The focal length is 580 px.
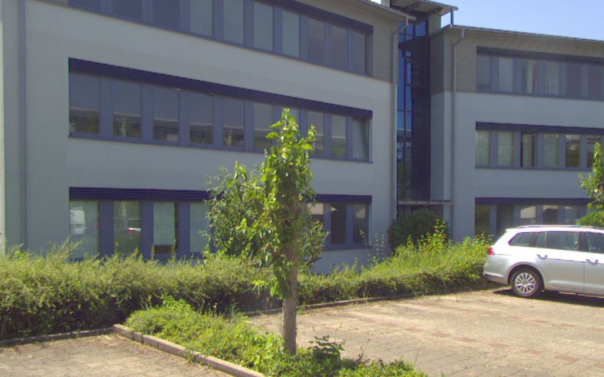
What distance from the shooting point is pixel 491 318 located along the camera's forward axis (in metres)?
9.14

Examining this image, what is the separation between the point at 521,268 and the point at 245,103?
10008 millimetres

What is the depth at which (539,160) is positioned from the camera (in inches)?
1089

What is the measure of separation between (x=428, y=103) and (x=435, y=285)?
607 inches

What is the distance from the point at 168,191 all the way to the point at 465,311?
9596mm

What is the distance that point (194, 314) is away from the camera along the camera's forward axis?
752 cm

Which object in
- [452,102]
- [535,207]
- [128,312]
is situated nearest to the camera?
[128,312]

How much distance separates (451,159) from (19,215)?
18.0 m

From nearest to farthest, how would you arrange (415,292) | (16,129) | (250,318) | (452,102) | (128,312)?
(128,312) → (250,318) → (415,292) → (16,129) → (452,102)

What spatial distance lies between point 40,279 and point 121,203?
9186 millimetres

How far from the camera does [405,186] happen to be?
25649 millimetres

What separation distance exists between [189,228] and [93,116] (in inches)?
164

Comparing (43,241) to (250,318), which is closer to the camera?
(250,318)

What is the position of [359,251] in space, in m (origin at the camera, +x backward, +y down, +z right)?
(-22.39, 2.31, 2.17)

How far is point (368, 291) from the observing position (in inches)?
430

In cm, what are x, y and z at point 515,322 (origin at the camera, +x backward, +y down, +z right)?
(-900, 195, 320)

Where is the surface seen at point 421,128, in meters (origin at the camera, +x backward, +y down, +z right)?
(-26.99, -2.59, 5.29)

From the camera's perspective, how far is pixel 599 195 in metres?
14.1

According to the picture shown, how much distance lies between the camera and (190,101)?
57.1 feet

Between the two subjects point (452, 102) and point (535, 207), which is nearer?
point (452, 102)

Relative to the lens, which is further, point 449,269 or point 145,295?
point 449,269

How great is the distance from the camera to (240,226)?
5345 mm

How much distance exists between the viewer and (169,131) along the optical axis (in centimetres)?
1690
